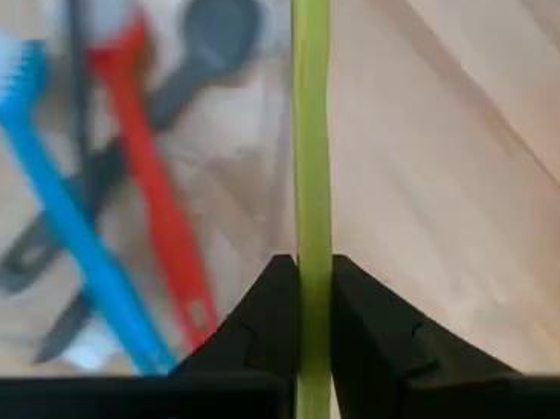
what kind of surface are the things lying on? a pale, wood-like surface
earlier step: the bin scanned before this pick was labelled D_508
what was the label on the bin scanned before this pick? the bin was labelled D_508.
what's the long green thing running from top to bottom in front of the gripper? a thin yellow-green stick or handle
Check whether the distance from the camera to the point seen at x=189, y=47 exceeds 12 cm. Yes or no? Yes
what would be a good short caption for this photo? gripper above some colourful utensils
